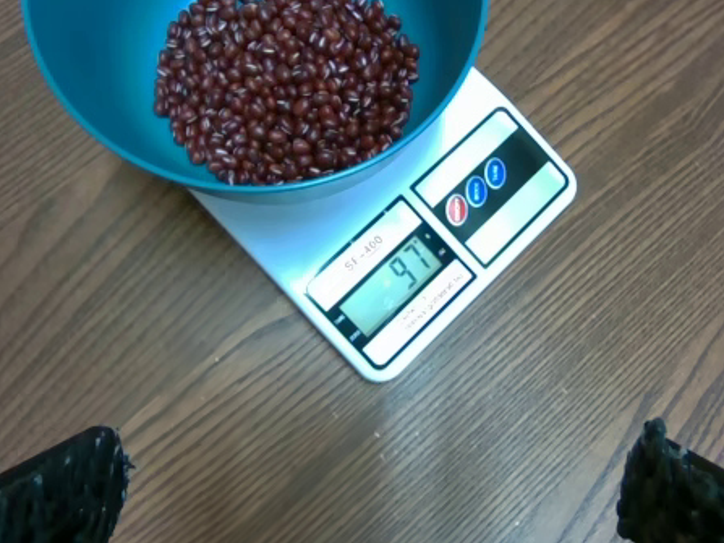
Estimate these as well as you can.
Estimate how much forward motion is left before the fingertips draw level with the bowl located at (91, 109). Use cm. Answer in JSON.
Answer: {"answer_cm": 12.4}
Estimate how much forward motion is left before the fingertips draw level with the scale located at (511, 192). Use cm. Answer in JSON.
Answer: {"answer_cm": 19.0}
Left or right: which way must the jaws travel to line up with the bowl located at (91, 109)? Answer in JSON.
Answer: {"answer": "left"}
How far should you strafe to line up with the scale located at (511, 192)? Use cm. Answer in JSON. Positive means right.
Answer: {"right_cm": 6.6}
